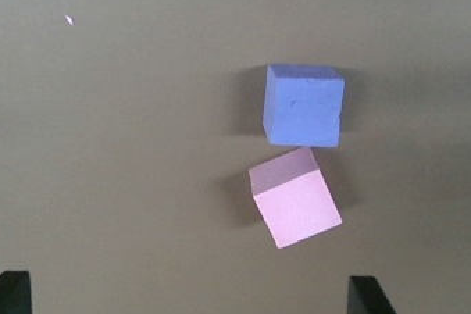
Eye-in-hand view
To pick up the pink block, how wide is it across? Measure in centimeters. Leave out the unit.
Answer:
6.3
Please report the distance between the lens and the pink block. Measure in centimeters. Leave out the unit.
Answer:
48.0
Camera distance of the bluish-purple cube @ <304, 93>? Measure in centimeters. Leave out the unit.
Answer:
45.2
